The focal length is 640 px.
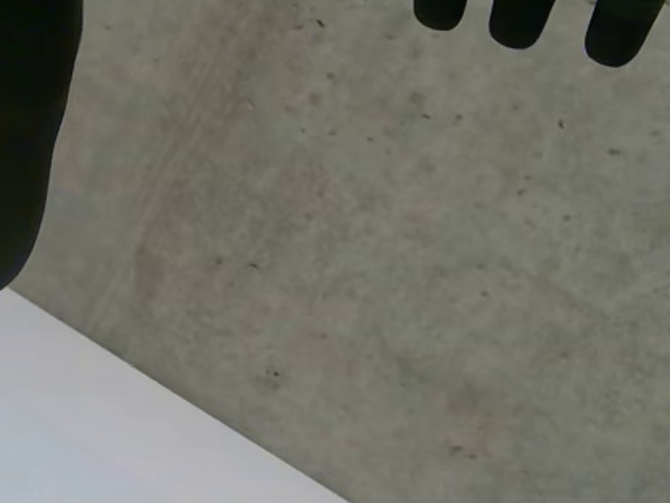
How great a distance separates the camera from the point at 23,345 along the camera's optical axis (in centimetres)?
62.4

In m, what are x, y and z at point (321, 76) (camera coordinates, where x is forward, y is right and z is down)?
(0.658, -0.014, -0.183)

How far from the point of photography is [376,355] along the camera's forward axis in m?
0.667

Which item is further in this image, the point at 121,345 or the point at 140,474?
the point at 121,345

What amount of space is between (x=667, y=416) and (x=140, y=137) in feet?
2.018

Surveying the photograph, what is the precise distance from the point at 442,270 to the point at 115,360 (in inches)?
14.57

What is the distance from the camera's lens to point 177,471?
0.562 metres

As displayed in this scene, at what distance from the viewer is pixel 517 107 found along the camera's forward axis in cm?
62.8

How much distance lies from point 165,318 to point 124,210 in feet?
0.421

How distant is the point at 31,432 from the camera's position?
504 mm

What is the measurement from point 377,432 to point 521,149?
1.071ft

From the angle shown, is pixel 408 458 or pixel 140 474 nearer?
pixel 140 474

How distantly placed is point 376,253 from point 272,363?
0.162 meters

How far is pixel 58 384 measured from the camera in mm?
593

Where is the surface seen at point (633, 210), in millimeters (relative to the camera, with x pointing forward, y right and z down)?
(616, 291, -40)

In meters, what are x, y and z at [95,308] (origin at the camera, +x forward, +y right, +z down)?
(0.717, -0.271, 0.064)

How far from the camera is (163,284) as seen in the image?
0.702 m

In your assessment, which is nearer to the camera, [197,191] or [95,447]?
[95,447]

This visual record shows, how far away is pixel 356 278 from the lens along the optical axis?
665mm

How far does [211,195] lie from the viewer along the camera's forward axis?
686 millimetres

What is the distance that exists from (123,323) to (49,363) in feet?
0.346
